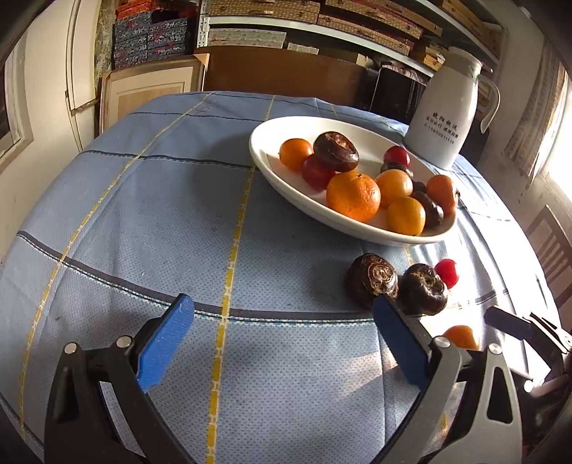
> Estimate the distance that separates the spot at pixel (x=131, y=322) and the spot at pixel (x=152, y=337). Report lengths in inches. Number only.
2.5
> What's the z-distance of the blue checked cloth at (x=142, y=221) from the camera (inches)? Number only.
6.4
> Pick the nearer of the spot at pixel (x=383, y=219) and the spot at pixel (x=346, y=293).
spot at pixel (x=346, y=293)
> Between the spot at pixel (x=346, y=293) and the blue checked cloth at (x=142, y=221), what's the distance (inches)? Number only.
6.9
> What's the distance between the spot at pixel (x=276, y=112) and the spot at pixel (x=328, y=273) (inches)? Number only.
14.4
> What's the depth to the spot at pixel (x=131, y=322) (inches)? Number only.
4.2
